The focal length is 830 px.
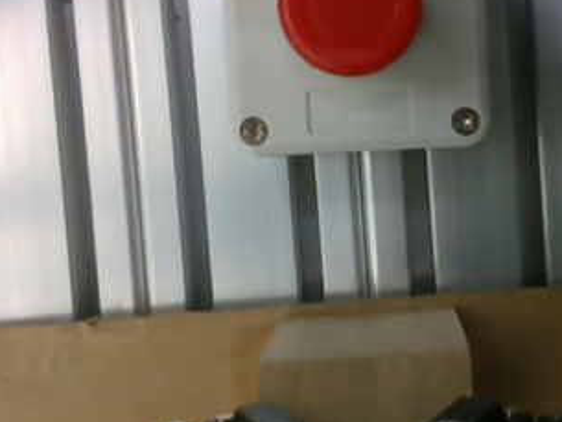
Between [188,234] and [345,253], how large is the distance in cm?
5.6

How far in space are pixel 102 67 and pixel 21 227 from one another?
0.063 metres

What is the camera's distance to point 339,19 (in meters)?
0.190

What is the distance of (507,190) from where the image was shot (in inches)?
11.18

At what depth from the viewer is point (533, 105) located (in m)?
0.281

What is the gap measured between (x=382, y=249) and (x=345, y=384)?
0.092m

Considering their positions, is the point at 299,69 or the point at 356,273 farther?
the point at 356,273

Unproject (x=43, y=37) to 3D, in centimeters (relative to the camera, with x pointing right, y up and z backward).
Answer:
(-8.2, 6.0, -30.0)

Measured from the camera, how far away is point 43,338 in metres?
0.304

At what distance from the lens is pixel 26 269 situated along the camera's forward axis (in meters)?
0.308

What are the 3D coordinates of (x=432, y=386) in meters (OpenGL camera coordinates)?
(0.037, -0.043, -0.203)

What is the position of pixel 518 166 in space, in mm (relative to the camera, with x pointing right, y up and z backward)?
(83, 15, -283)

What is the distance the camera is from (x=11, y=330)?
1.001 ft

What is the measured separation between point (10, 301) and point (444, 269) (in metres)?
0.154

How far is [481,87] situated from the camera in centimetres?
21.5

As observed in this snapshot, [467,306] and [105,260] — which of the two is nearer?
[467,306]

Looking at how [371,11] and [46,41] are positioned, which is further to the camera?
[46,41]

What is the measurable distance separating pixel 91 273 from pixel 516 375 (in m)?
0.154

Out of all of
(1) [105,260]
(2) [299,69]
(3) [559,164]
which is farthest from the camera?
(1) [105,260]

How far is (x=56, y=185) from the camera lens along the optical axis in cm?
30.4

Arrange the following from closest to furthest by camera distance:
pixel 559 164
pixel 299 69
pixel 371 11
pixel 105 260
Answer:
pixel 371 11
pixel 299 69
pixel 559 164
pixel 105 260

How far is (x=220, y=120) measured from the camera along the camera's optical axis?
295 millimetres

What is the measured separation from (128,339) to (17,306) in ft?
0.139
